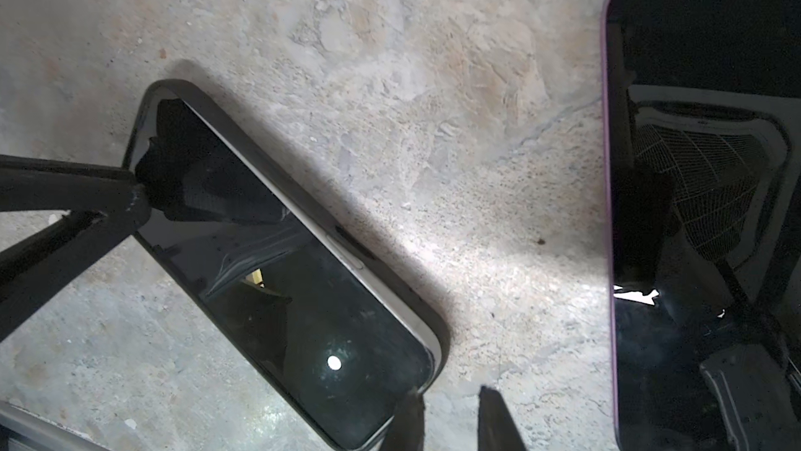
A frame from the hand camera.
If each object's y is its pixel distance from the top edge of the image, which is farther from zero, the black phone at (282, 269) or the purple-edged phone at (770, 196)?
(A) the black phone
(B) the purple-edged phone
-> (A) the black phone
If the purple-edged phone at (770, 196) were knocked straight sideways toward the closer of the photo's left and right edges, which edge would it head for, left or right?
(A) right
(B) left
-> (A) right
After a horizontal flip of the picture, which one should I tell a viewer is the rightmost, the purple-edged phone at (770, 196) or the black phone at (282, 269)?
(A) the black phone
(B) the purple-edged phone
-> (A) the black phone
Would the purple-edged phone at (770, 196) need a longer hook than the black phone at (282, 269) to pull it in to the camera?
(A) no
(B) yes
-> (A) no
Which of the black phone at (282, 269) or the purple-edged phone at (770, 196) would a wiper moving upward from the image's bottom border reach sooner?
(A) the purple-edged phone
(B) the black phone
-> (B) the black phone
